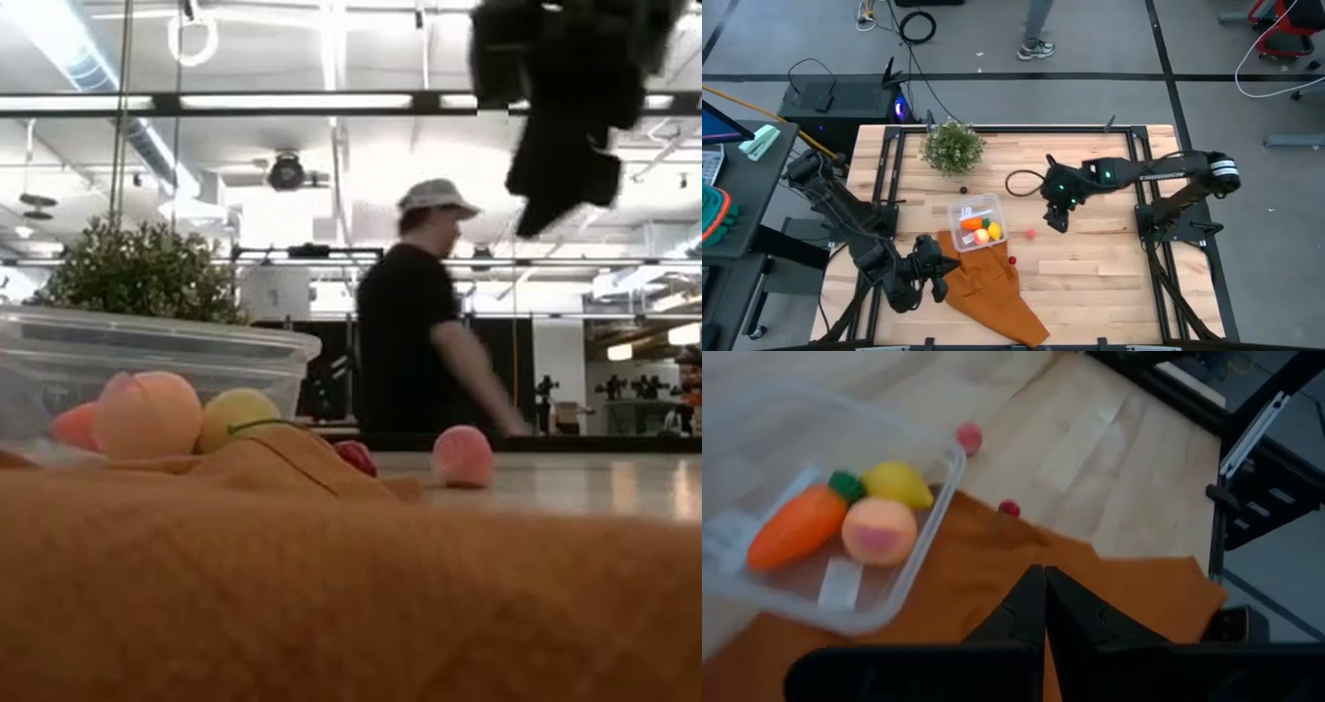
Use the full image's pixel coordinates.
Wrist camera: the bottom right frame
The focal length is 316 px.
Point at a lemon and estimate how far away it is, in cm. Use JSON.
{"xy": [899, 485], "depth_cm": 25.9}
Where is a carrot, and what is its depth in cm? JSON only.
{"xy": [796, 524], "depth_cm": 21.8}
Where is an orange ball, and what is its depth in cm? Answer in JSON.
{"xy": [880, 530], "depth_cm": 22.5}
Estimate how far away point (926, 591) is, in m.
0.252
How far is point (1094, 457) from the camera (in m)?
0.432
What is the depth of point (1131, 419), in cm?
51.6
